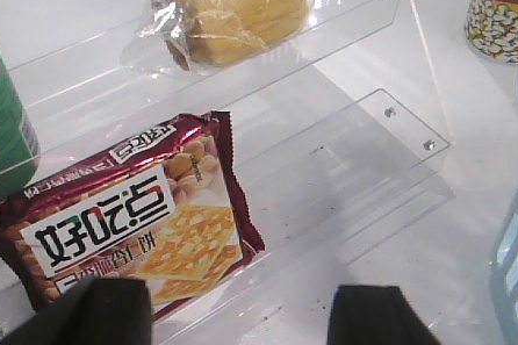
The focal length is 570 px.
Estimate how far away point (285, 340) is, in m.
0.38
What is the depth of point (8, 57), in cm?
56.8
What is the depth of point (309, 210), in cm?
44.6
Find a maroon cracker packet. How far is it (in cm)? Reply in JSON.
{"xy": [151, 209], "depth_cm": 32.6}
